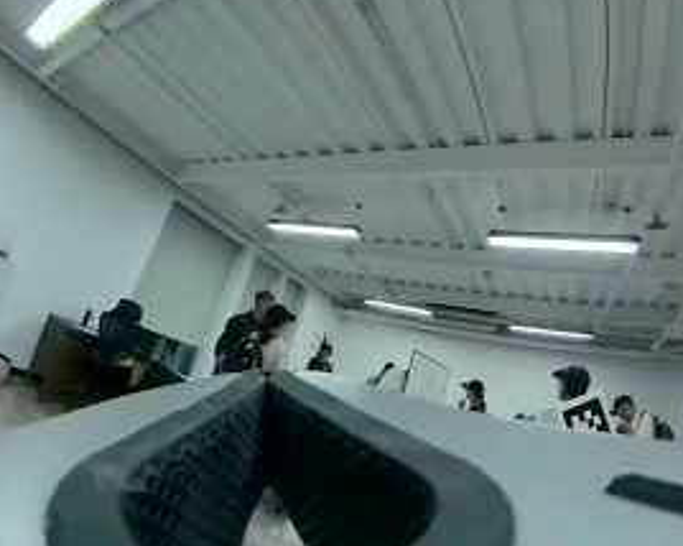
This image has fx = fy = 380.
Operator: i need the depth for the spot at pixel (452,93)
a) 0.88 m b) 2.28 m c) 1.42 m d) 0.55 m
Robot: b) 2.28 m
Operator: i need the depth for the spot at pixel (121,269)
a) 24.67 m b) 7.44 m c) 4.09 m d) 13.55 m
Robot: c) 4.09 m
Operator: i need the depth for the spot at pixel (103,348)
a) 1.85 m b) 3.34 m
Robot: b) 3.34 m
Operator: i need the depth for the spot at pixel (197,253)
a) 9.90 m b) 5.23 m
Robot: b) 5.23 m
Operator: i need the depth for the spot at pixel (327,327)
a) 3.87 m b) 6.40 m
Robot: b) 6.40 m
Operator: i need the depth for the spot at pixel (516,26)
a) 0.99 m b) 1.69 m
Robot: b) 1.69 m
